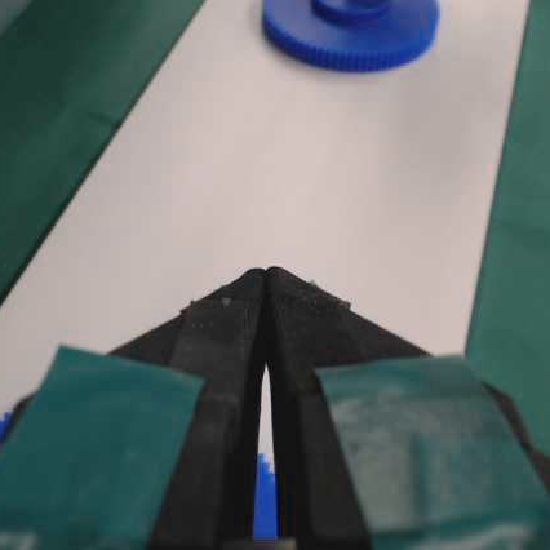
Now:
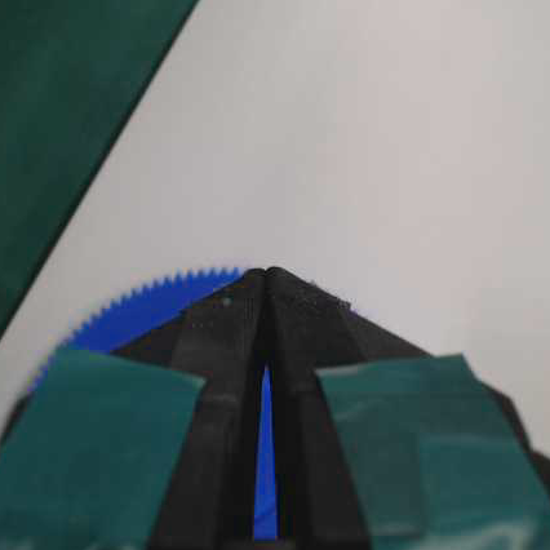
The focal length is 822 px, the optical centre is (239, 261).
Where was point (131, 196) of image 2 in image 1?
[0, 378]
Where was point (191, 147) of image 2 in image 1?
[64, 330]
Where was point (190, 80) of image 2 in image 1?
[66, 265]
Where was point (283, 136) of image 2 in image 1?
[153, 321]
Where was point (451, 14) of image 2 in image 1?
[310, 212]
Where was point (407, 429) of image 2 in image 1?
on the gripper
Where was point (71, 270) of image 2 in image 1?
out of view
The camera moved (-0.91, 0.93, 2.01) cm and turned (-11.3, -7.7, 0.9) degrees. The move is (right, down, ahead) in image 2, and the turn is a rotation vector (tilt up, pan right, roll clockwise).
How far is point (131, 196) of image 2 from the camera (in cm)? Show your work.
Same point in image 1: (0, 378)
Lens distortion: small
With the camera's turn undone = (0, 378) rotated by (11.3, 7.7, -0.9) degrees = (118, 217)
Disparity in y = 217 - 196 = 21 px
Pixels from centre = 217 - 261 = -44 px
Depth = (focal length × move down - pixels from centre × move ahead) / disparity = (822 × 0.93 - (-44) × 2.01) / 21 = (764.46 - (-88.44)) / 21 = 852.9 / 21 = 40.6 cm
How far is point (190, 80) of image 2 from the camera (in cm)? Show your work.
Same point in image 1: (66, 265)
Lens distortion: small
With the camera's turn undone = (66, 265) rotated by (11.3, 7.7, -0.9) degrees = (176, 104)
Disparity in y = 104 - 80 = 24 px
Pixels from centre = 104 - 261 = -157 px
Depth = (focal length × move down - pixels from centre × move ahead) / disparity = (822 × 0.93 - (-157) × 2.01) / 24 = (764.46 - (-315.57)) / 24 = 1080.03 / 24 = 45.0 cm
